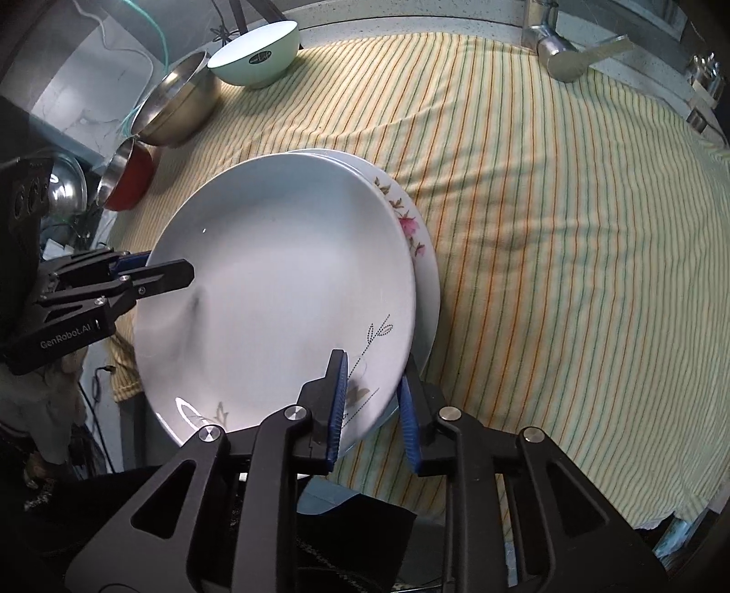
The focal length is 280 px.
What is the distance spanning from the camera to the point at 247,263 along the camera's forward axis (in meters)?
0.167

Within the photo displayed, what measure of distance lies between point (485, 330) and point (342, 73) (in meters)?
0.270

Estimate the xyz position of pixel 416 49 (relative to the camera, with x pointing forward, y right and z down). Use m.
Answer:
(0.211, 0.052, -0.249)

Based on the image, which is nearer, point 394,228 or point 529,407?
point 394,228

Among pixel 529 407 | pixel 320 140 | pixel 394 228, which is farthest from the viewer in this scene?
pixel 320 140

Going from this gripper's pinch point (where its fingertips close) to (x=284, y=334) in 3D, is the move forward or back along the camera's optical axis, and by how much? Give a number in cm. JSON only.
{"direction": "forward", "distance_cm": 2.6}

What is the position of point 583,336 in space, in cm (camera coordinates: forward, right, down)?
(14.0, 14.0, 3.2)

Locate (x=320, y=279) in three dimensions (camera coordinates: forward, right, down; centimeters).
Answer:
(15.3, -2.6, -0.5)

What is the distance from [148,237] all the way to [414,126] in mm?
315

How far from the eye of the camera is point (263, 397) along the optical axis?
0.147 m

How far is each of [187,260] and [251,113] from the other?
0.617ft

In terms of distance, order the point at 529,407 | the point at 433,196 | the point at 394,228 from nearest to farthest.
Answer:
the point at 394,228, the point at 529,407, the point at 433,196

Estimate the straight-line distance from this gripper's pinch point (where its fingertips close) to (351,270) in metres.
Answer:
0.049

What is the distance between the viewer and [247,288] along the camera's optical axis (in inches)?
6.50

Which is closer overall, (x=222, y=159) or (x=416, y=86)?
(x=416, y=86)

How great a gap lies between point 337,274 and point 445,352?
79 millimetres

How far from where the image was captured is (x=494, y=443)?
0.065 meters

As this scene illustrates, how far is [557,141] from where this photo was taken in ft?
0.523

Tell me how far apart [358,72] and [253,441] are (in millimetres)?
300

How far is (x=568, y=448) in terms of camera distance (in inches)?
5.11

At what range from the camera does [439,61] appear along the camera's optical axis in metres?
0.200

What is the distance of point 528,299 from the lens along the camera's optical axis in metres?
0.153

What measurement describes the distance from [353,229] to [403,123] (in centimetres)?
11.7

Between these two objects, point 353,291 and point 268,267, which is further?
point 268,267

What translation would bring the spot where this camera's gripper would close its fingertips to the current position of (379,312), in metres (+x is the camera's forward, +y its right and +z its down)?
(0.000, 0.005, -0.025)

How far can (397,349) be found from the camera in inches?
4.41

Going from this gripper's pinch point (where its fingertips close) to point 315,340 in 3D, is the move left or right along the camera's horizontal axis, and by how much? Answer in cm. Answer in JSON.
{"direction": "left", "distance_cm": 2.9}
